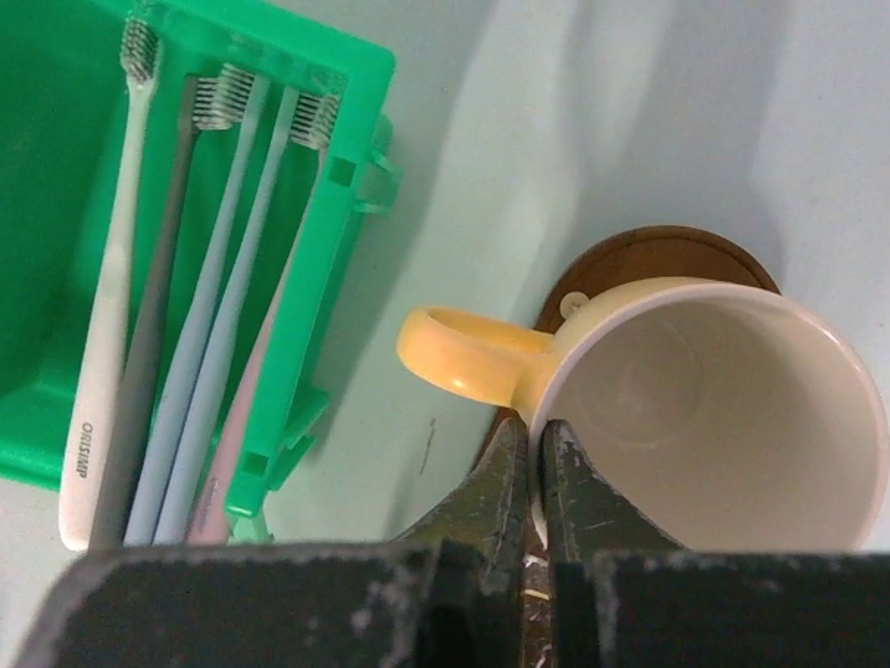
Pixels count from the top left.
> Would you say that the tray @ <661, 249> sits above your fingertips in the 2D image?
Yes
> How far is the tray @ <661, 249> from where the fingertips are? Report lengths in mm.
109 mm
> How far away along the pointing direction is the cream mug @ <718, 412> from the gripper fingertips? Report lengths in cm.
2.6 cm
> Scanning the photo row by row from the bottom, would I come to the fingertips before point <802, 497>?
No
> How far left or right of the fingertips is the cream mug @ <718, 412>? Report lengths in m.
Right: 0.055 m
